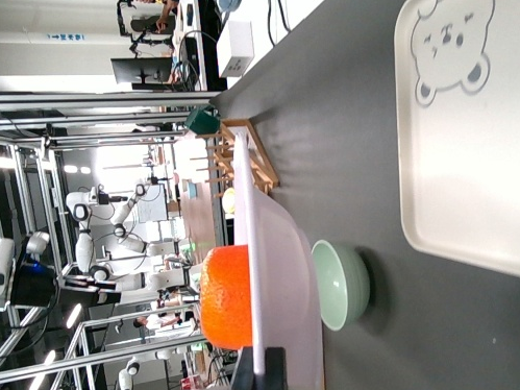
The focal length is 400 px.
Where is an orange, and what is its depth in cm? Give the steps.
Position in the image: (224, 274)
Edges: (223, 247), (227, 349)
Size in pixels = sqrt((227 - 223)^2 + (349 - 247)^2) = 102 px
Actual size ≈ 5.2 cm
Distance from the camera = focal length * actual size / size in pixels = 400 * 5.2 / 102 = 20.4 cm
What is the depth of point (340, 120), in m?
0.62
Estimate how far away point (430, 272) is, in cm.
45.3
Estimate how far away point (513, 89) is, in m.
0.32
